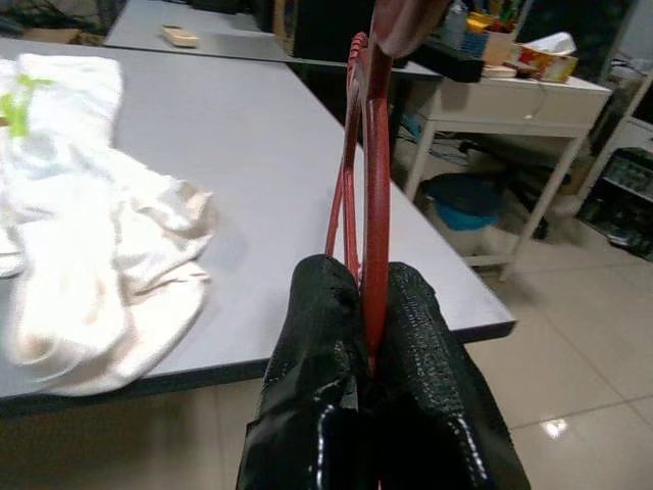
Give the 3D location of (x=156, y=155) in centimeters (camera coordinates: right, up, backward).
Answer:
(-16.5, 8.7, -40.9)

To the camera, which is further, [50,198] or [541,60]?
[541,60]

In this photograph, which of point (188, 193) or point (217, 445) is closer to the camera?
point (188, 193)

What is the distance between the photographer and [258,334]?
0.242m

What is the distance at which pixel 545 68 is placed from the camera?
1019 millimetres

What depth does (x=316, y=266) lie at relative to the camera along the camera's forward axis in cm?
8.1

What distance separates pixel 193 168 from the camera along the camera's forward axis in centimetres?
39.6

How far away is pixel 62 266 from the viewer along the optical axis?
0.227 metres

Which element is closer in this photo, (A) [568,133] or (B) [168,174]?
(B) [168,174]

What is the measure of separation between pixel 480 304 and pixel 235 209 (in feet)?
0.679

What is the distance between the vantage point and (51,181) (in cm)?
29.6

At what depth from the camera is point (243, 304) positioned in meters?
0.260

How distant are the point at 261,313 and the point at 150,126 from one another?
0.314m

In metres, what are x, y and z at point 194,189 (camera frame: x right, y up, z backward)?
(-0.098, 0.041, -0.316)

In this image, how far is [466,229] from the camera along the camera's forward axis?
127.5cm

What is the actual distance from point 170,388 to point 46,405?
54 millimetres

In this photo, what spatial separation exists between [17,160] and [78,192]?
3.00 inches
